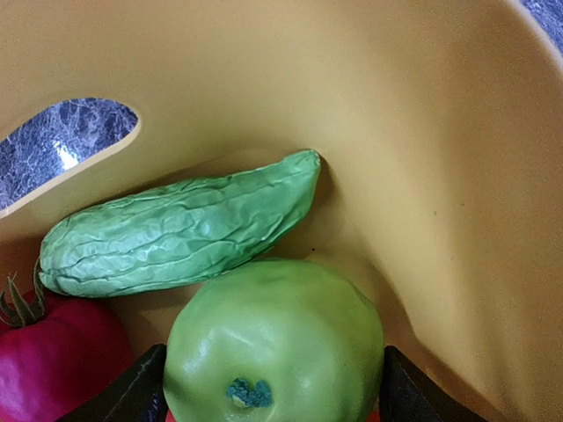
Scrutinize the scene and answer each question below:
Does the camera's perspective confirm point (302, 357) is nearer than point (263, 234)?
Yes

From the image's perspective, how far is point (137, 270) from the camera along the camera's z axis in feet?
0.323

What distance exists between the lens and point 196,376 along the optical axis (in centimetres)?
7.3

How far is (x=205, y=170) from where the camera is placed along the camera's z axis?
0.108 metres

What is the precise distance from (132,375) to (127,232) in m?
0.049

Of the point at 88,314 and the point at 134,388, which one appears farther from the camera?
the point at 88,314

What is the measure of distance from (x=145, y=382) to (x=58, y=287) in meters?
0.061

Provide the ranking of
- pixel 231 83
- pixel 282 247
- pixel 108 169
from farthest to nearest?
pixel 282 247, pixel 108 169, pixel 231 83

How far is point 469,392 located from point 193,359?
7.8 cm

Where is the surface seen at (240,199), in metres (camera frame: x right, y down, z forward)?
(-0.011, -0.004, 0.098)

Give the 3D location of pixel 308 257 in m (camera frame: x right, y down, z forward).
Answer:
(0.015, 0.020, 0.130)

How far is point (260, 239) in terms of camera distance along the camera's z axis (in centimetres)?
10.0

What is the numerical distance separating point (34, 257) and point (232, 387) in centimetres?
11.6

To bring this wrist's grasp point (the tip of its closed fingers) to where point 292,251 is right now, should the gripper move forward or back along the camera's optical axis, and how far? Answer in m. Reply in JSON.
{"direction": "forward", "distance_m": 0.036}

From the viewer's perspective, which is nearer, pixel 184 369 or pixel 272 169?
pixel 184 369

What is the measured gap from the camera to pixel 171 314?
5.37 inches

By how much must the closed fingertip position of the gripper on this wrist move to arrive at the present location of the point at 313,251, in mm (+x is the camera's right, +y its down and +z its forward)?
(17, -35, 35)

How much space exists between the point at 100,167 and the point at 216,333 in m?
0.061

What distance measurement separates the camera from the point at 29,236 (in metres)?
0.103

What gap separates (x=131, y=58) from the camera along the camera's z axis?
0.046 metres

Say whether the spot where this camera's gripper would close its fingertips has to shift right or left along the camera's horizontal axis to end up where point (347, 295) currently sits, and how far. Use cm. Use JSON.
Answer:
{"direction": "right", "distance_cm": 2.1}

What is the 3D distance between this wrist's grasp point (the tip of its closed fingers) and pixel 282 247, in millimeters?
52

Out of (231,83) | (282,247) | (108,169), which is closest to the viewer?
(231,83)

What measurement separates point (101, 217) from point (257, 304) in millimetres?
68

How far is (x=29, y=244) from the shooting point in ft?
0.353

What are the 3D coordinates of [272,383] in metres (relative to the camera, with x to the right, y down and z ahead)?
(0.000, 0.044, 0.069)

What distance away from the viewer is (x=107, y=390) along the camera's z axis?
0.061 metres
